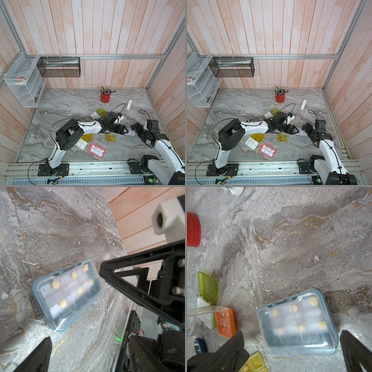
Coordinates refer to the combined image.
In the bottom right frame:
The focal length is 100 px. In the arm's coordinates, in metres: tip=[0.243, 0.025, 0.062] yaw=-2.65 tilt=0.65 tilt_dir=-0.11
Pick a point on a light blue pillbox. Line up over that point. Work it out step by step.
Light blue pillbox: pixel (297, 325)
Spot straight below the gripper: (313, 316)
Error right in the image ≈ -0.024 m
Error up in the image ≈ -0.017 m
Image right, in the arm's axes = (cos(yaw), sin(yaw)) = (cos(-2.65), sin(-2.65)) = (-0.882, -0.472)
Image up, in the arm's axes = (-sin(yaw), cos(yaw)) = (0.472, -0.882)
Move = error right * image right + error up * image up = -0.024 * (-0.882, -0.472) + (-0.017) * (0.472, -0.882) = (0.013, 0.026) m
Target = tip + move = (0.243, 0.025) + (0.013, 0.026) = (0.256, 0.051) m
Length of the move = sqrt(0.013^2 + 0.026^2) = 0.029 m
Lined up before moving (within 0.02 m)? 0.029 >= 0.02, so no
